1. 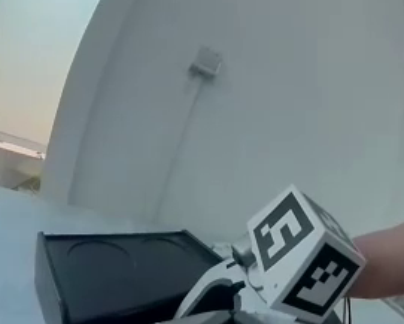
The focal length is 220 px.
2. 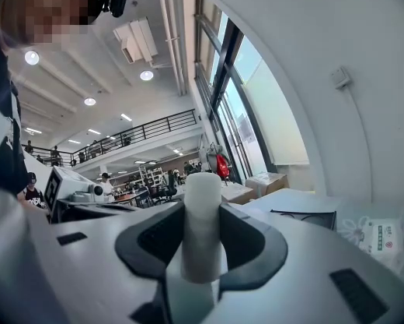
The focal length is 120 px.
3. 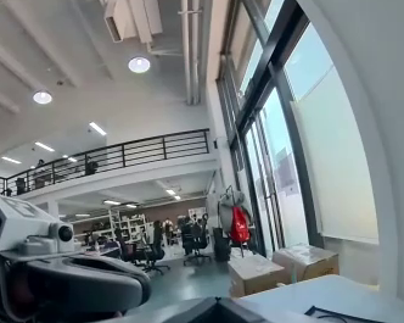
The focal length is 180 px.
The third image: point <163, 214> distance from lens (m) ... 5.25
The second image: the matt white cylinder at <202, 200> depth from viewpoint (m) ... 0.10
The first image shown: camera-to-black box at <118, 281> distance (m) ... 0.22
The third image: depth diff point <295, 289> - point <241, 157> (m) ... -3.05
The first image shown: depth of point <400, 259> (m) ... 0.15
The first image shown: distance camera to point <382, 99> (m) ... 0.97
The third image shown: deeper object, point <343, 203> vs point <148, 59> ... point <148, 59>
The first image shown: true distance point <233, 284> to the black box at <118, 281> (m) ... 0.13
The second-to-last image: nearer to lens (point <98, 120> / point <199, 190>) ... point <199, 190>
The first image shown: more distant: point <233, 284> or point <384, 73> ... point <384, 73>
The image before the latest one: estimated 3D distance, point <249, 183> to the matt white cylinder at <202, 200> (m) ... 1.46
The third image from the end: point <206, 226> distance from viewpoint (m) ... 0.83
